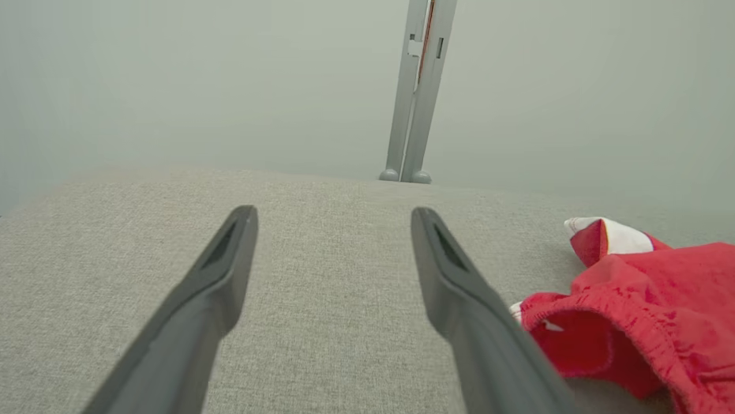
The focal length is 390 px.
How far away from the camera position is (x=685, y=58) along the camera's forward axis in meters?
0.750

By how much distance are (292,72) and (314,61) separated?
0.046 m

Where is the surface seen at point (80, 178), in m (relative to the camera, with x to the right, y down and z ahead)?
(-0.346, -0.035, 0.424)

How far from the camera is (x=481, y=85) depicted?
74.7 cm

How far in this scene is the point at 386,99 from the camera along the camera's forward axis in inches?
29.41

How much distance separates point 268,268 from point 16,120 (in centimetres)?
77.4

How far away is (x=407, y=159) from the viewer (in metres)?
0.815

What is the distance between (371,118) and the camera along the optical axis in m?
0.763

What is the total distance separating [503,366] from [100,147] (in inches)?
35.10

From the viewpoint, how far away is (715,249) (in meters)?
0.296

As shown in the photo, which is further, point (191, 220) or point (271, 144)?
point (271, 144)

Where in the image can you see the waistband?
[614, 314]

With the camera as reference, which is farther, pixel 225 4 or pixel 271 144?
pixel 271 144

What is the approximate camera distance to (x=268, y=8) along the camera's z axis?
0.645m

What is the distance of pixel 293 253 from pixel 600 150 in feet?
2.475

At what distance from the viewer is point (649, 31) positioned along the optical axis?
722mm

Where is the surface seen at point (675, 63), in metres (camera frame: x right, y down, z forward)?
(0.568, -0.266, 0.754)
